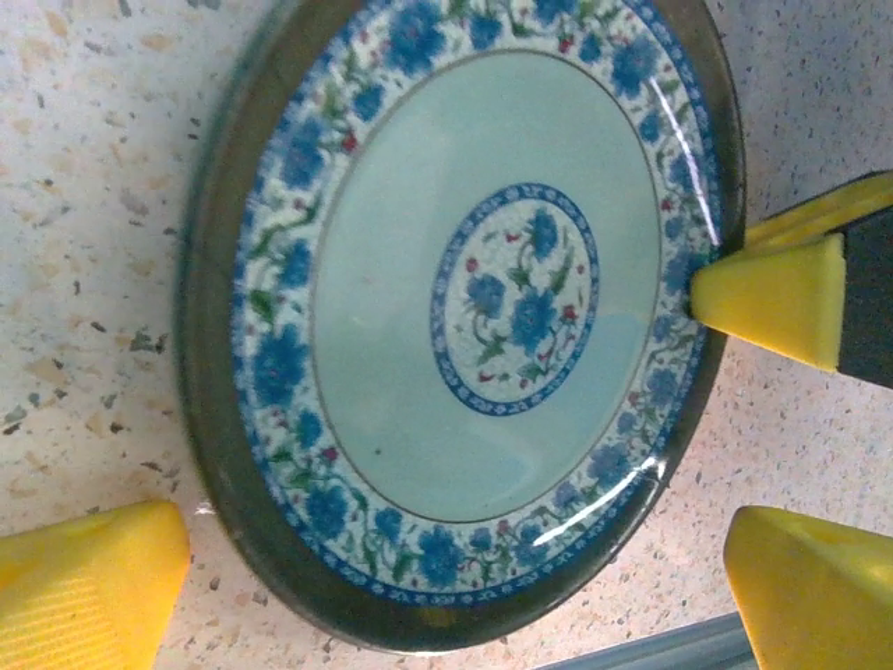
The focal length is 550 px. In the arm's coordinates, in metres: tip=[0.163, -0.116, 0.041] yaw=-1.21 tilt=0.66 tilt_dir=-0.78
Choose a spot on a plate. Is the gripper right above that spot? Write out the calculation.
Plate: at (463, 201)
Spot straight below the gripper: (375, 469)
Error right in the image ≈ 0.023 m
Error up in the image ≈ 0.056 m
Image right, in the arm's axes = (cos(yaw), sin(yaw)) = (cos(-1.21), sin(-1.21)) = (0.353, -0.936)
Image up, in the arm's axes = (-sin(yaw), cos(yaw)) = (0.936, 0.353)
Move = error right × image right + error up × image up = 0.023 × (0.353, -0.936) + 0.056 × (0.936, 0.353) = (0.061, -0.002) m
Goal = tip + move = (0.163, -0.116) + (0.061, -0.002) = (0.224, -0.118) m
Distance to move = √(0.061² + (-0.002)²) = 0.061 m
Lined up (within 0.02 m)? 0.061 ≥ 0.02, so no
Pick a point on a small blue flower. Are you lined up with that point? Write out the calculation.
Small blue flower: at (441, 557)
Spot straight below the gripper: (375, 469)
Error right in the image ≈ 0.015 m
Error up in the image ≈ -0.025 m
Image right, in the arm's axes = (cos(yaw), sin(yaw)) = (cos(-1.21), sin(-1.21)) = (0.353, -0.936)
Image up, in the arm's axes = (-sin(yaw), cos(yaw)) = (0.936, 0.353)
Move = error right × image right + error up × image up = 0.015 × (0.353, -0.936) + (-0.025) × (0.936, 0.353) = (-0.018, -0.023) m
Goal = tip + move = (0.163, -0.116) + (-0.018, -0.023) = (0.145, -0.139) m
Distance to move = √((-0.018)² + (-0.023)²) = 0.029 m
Lined up (within 0.02 m)? 0.029 ≥ 0.02, so no
